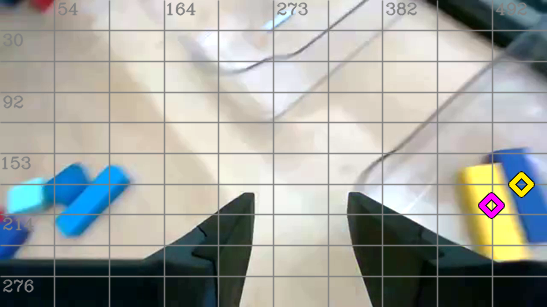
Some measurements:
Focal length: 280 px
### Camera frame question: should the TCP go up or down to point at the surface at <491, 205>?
down

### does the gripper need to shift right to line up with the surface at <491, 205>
yes

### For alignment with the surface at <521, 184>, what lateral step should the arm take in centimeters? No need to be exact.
right: 18 cm

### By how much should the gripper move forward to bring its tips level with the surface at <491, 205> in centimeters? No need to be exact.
around 9 cm

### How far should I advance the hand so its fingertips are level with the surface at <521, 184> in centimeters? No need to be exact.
around 10 cm

